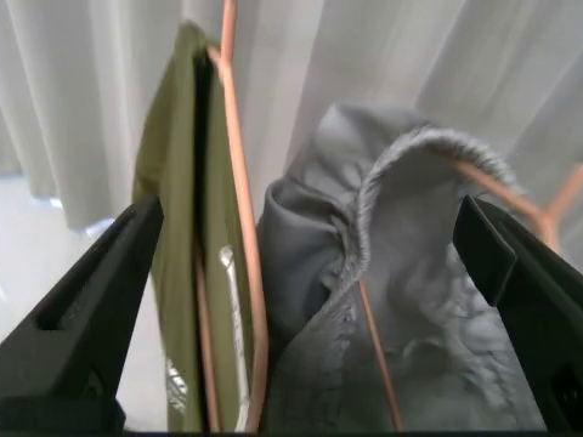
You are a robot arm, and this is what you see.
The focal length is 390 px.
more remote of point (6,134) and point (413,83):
Point (6,134)
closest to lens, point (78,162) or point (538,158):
Point (538,158)
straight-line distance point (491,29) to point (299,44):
12 inches
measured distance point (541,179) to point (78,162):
46 inches
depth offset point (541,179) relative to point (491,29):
6 inches
